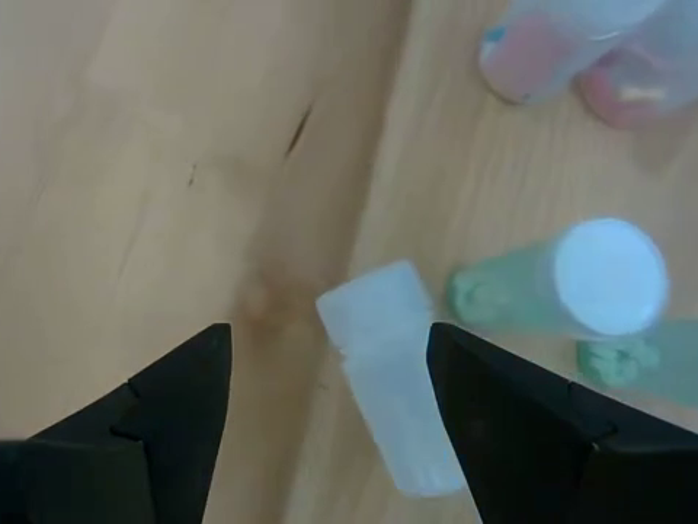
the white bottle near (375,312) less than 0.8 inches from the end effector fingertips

Nope.

